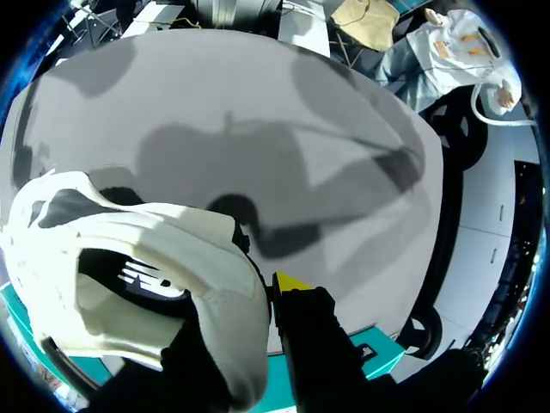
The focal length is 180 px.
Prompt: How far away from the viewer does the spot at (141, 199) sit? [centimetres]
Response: 20.5 centimeters

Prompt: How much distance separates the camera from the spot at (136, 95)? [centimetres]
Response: 18.2 centimeters

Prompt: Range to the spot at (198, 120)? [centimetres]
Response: 21.7 centimeters

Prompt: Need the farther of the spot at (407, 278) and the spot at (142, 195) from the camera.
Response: The spot at (407, 278)

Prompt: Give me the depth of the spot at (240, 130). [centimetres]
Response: 23.4 centimeters

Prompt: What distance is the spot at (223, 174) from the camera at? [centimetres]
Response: 23.4 centimeters

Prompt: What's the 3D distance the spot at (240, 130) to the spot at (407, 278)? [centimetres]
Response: 57.7 centimeters

